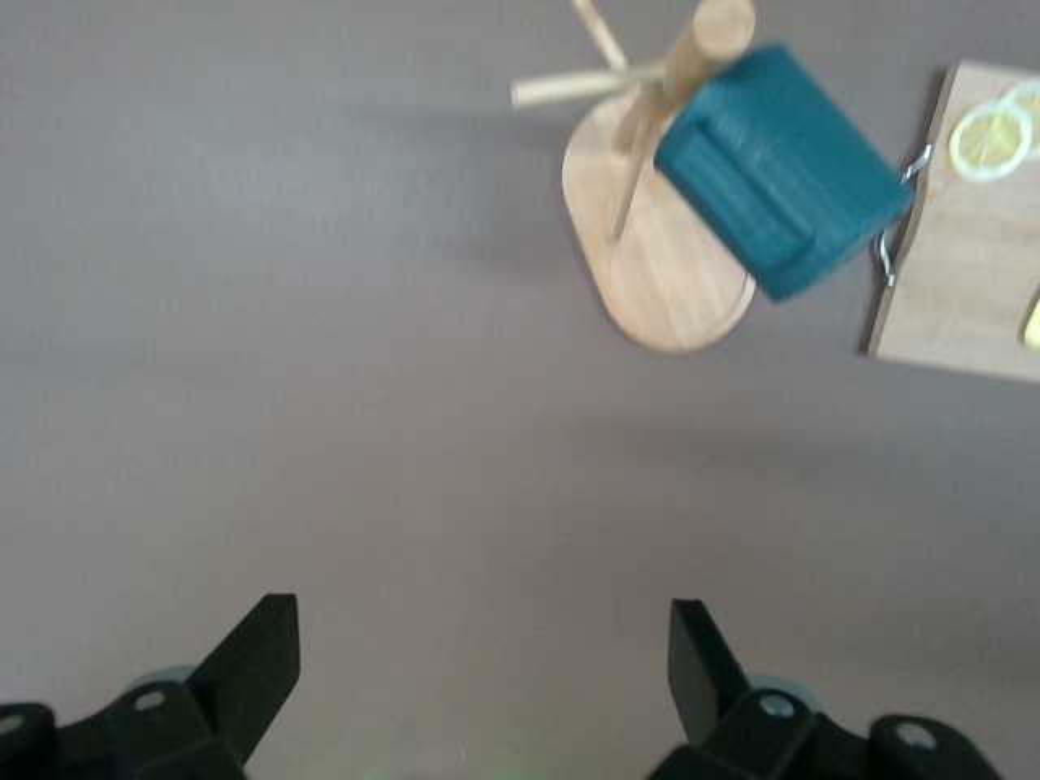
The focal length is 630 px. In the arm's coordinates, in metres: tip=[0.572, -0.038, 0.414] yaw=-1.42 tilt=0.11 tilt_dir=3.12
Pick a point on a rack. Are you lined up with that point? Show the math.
Rack: at (660, 260)
Going straight down, the gripper lands at: (522, 374)
Gap right in the image ≈ 0.121 m
Gap up in the image ≈ 0.099 m
Image right, in the arm's axes = (cos(yaw), sin(yaw)) = (cos(-1.42), sin(-1.42)) = (0.150, -0.989)
Image up, in the arm's axes = (-sin(yaw), cos(yaw)) = (0.989, 0.150)
Move = gap right × image right + gap up × image up = 0.121 × (0.150, -0.989) + 0.099 × (0.989, 0.150) = (0.116, -0.105) m
New position = tip + move = (0.572, -0.038) + (0.116, -0.105) = (0.688, -0.143) m
Distance to move = √(0.116² + (-0.105)²) = 0.156 m
Lined up (within 0.02 m)? 0.156 ≥ 0.02, so no
